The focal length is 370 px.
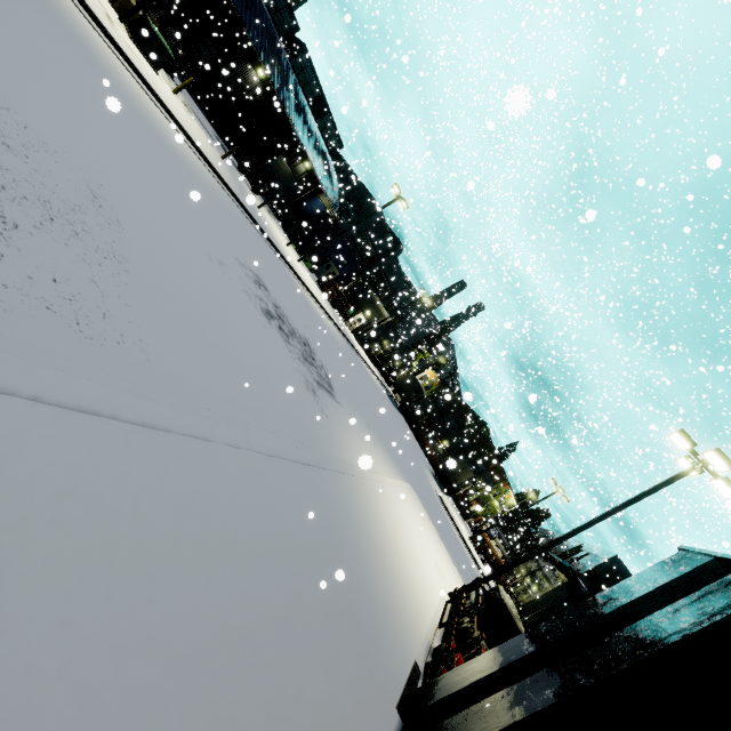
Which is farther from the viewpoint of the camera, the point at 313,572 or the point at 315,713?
the point at 313,572

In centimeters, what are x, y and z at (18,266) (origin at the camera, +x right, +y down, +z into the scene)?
(-348, -99, 366)

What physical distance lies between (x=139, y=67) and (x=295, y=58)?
27.6m

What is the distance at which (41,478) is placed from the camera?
98.0 inches

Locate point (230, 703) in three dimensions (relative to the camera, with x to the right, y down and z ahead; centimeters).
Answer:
(-106, 264, 286)

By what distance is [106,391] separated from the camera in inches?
134

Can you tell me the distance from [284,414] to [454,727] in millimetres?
5930

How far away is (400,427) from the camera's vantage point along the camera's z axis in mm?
36938

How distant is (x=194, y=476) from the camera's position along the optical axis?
3.93 metres

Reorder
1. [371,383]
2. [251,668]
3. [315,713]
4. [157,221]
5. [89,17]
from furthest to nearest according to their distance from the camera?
[371,383] > [89,17] > [157,221] > [315,713] > [251,668]

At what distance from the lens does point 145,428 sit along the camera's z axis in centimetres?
365

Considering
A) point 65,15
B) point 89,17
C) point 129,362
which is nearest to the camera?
point 129,362

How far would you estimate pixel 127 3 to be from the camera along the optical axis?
17.0m

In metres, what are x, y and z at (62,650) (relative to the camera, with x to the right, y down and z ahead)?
(-1.72, 1.62, 2.08)

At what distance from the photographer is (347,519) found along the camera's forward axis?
24.8ft

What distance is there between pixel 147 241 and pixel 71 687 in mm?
6656

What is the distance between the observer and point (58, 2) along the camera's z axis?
979cm

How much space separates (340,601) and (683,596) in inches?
184

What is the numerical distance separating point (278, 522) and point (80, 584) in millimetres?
2809

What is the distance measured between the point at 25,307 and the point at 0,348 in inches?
29.4

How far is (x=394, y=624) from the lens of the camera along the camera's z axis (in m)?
6.80

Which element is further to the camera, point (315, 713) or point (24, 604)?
point (315, 713)

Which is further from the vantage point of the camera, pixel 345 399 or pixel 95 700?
pixel 345 399
